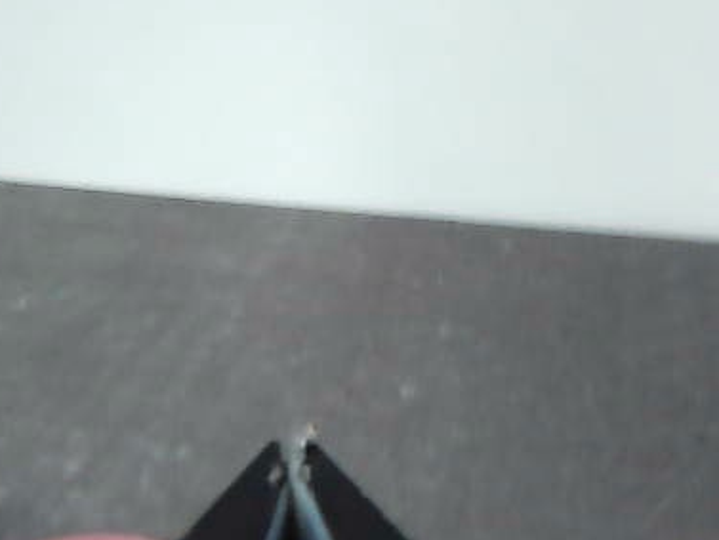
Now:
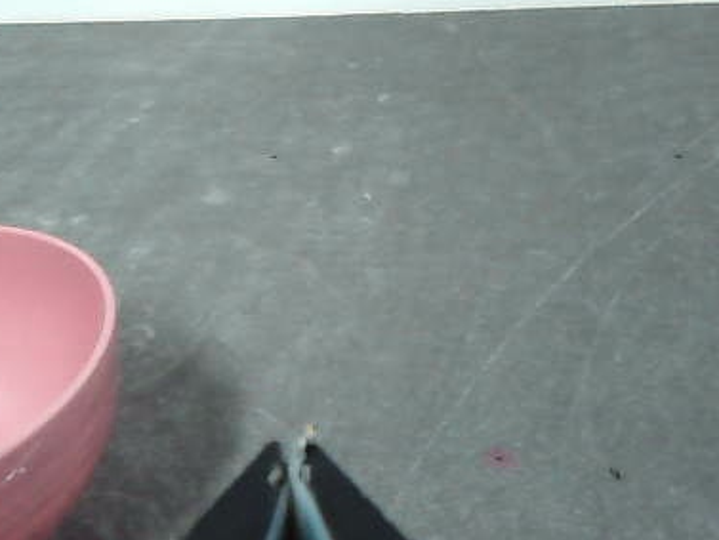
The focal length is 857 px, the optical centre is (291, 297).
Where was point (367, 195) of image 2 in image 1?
[430, 453]
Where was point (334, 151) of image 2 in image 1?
[402, 393]
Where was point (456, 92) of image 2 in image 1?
[509, 332]
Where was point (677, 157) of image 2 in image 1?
[700, 440]
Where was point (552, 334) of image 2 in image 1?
out of view
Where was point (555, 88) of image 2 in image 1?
[597, 338]
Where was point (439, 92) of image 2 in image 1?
[494, 329]
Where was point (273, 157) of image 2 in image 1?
[349, 394]
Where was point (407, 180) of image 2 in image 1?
[465, 438]
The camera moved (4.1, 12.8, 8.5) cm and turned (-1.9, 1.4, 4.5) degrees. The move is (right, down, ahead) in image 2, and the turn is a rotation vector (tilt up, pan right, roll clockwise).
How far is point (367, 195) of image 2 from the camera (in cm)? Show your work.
Match in image 1: (430, 453)
Lens distortion: small
Without the rotation = (430, 453) rotated by (1.9, -1.4, -4.5) degrees = (419, 413)
Parallax in y = 413 − 195 = 218 px
Pixels from centre = 413 − 297 = 116 px
Depth = (focal length × move down − pixels from centre × move ahead) ÷ parallax = (857 × 12.8 − 116 × 8.5) ÷ 218 = (10969.6 − 986) ÷ 218 = 9983.6 ÷ 218 = 45.8 cm
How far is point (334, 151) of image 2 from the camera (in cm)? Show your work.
Match in image 1: (402, 393)
Lens distortion: small
Without the rotation = (402, 393) rotated by (1.9, -1.4, -4.5) degrees = (387, 356)
Parallax in y = 356 − 151 = 205 px
Pixels from centre = 356 − 297 = 59 px
Depth = (focal length × move down − pixels from centre × move ahead) ÷ parallax = (857 × 12.8 − 59 × 8.5) ÷ 205 = (10969.6 − 501.5) ÷ 205 = 10468.1 ÷ 205 = 51.1 cm
